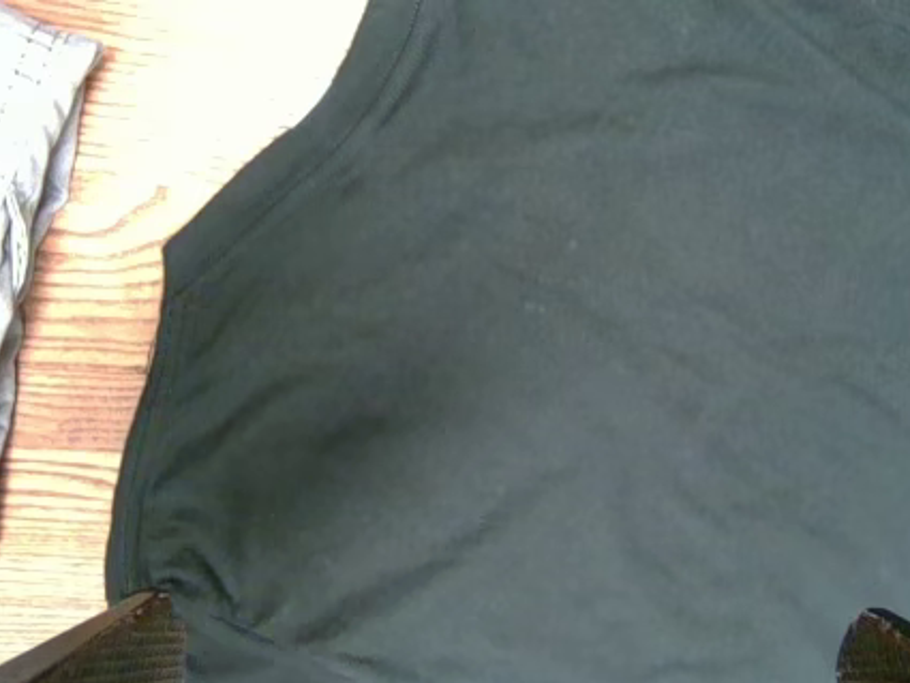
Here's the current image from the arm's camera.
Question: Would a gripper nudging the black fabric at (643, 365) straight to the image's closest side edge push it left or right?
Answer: right

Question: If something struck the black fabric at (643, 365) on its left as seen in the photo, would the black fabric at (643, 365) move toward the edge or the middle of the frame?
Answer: the edge

